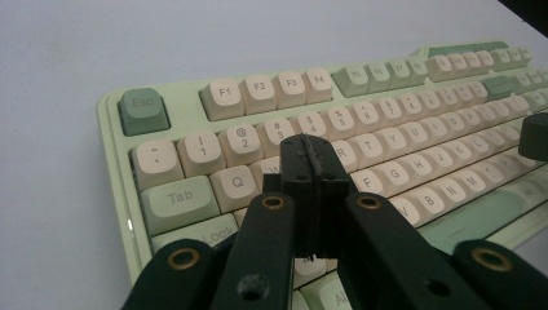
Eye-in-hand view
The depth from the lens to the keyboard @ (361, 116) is 0.156 m.
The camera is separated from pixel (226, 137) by 0.125 m.
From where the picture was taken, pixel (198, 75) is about 0.194 m away.
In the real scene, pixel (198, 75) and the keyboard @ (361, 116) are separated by 0.113 m, point to point.
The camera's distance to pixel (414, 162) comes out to 0.153 m.
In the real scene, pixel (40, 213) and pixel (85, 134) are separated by 0.045 m, point to point.
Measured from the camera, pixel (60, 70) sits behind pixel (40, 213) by 0.046 m.
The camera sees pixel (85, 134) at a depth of 0.149 m.
